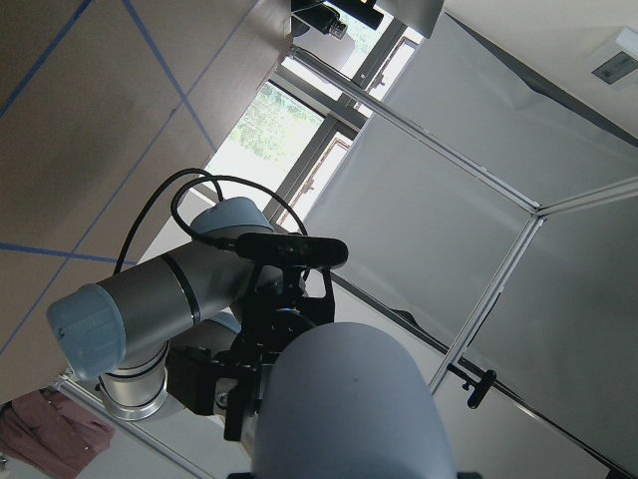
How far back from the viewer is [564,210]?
54.79 inches

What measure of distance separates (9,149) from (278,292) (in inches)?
17.35

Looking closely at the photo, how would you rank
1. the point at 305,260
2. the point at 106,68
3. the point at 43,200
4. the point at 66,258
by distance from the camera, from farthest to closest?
the point at 66,258, the point at 43,200, the point at 106,68, the point at 305,260

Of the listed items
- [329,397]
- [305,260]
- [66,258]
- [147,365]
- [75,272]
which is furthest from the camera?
[75,272]

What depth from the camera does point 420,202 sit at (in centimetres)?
253.3

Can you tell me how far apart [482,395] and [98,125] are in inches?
48.44

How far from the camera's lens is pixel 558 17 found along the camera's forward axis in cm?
214.7

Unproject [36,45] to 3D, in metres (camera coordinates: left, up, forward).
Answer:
(0.338, 0.235, 0.550)

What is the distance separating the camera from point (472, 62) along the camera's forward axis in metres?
2.606

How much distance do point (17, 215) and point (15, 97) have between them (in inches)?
8.57

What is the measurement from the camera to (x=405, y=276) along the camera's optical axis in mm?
2539

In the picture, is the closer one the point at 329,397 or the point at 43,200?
the point at 329,397

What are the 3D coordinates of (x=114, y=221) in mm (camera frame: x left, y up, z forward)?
(457, 46, 1032)

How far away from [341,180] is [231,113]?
50.59 inches

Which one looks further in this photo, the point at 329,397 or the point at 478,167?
the point at 478,167

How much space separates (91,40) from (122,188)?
0.394 m

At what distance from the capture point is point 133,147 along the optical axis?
91.1cm

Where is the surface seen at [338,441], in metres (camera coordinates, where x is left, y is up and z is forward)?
(-0.008, -0.085, 0.198)

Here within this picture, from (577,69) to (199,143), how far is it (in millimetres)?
2151

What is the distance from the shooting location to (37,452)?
78.34 inches

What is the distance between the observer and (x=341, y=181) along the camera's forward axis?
2522mm

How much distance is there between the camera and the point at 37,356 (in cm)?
109.6

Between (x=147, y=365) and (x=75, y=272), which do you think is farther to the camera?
(x=75, y=272)
